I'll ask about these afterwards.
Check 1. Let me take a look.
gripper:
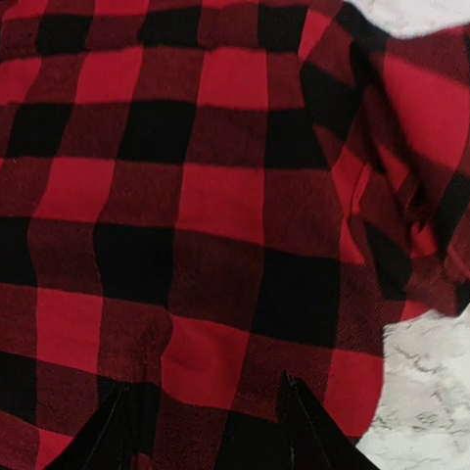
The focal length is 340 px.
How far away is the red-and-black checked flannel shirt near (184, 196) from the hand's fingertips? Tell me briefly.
Something like 102 mm.
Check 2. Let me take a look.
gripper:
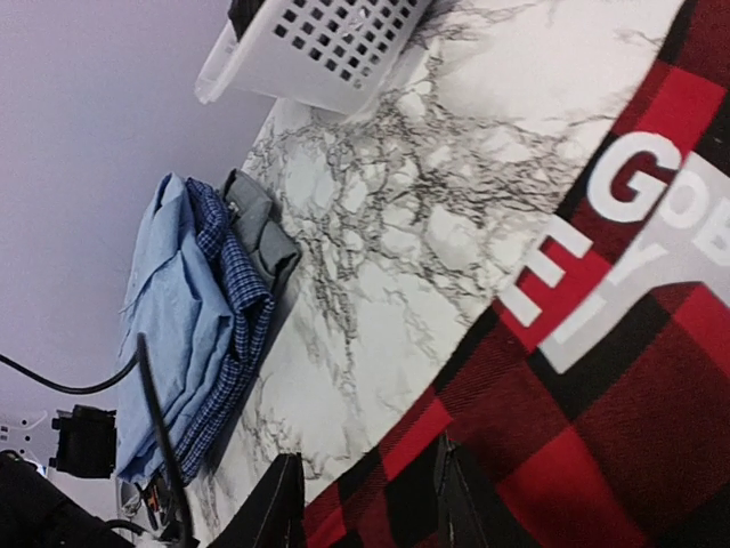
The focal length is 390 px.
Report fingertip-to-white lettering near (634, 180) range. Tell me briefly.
approx 121 mm
